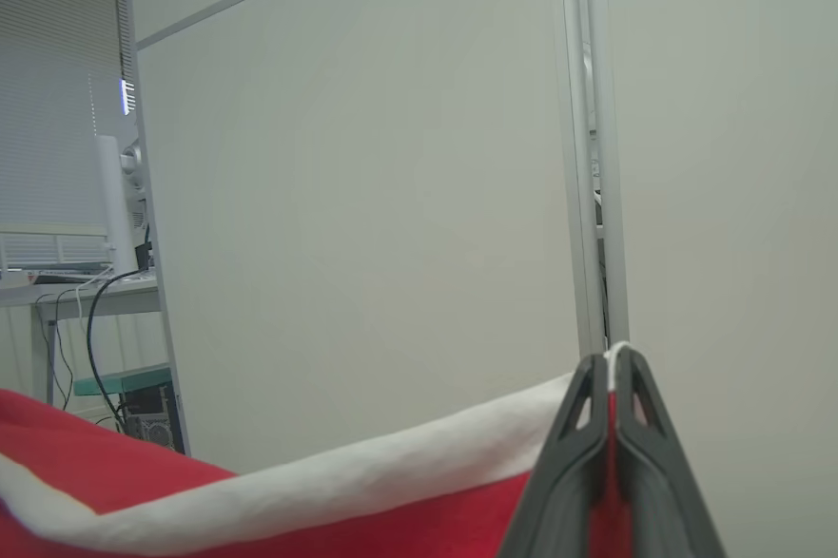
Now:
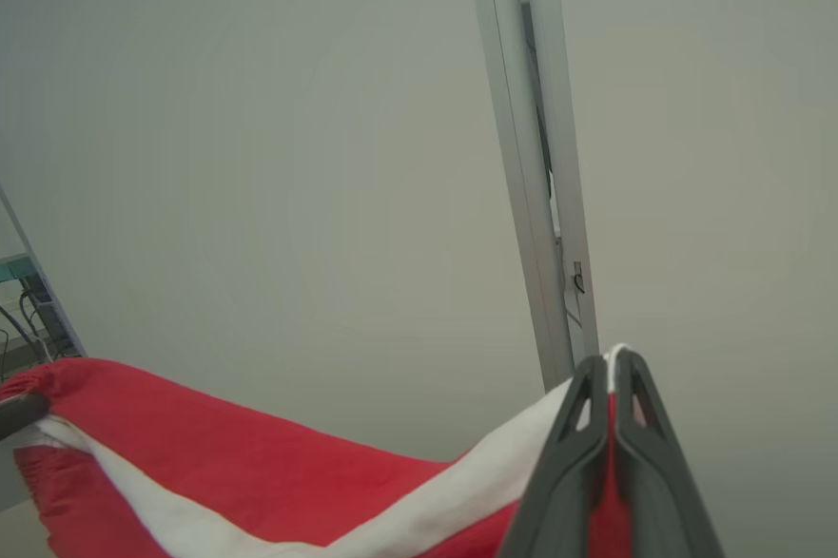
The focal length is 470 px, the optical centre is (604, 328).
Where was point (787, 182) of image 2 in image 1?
[738, 347]
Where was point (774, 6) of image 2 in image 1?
[724, 245]
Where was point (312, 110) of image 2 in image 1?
[410, 280]
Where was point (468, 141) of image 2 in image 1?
[523, 309]
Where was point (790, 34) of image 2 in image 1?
[735, 261]
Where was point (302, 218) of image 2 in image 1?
[383, 353]
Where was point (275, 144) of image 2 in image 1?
[374, 300]
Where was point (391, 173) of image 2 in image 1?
[462, 326]
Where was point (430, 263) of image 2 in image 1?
[481, 392]
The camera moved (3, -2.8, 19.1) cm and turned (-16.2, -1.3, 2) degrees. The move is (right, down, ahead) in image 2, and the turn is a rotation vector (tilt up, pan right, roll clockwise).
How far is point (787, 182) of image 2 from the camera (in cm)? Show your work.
In image 1: (738, 347)
Lens distortion: small
Without the rotation = (738, 347) rotated by (16.2, 1.3, -2) degrees = (752, 206)
Shift in x = 752 − 787 = -35 px
Pixels from centre = 752 − 604 = 148 px
Depth = (focal length × move right − pixels from centre × move ahead) ÷ shift = (470 × 3 − 148 × 19.1) ÷ (-35) = (1410 − 2826.8) ÷ (-35) = -1416.8 ÷ (-35) = 40.5 cm
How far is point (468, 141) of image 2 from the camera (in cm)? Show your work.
In image 1: (523, 309)
Lens distortion: small
Without the rotation = (523, 309) rotated by (16.2, 1.3, -2) degrees = (527, 174)
Shift in x = 527 − 468 = 59 px
Pixels from centre = 527 − 604 = -77 px
Depth = (focal length × move right − pixels from centre × move ahead) ÷ shift = (470 × 3 − (-77) × 19.1) ÷ 59 = (1410 − (-1470.7)) ÷ 59 = 2880.7 ÷ 59 = 48.8 cm
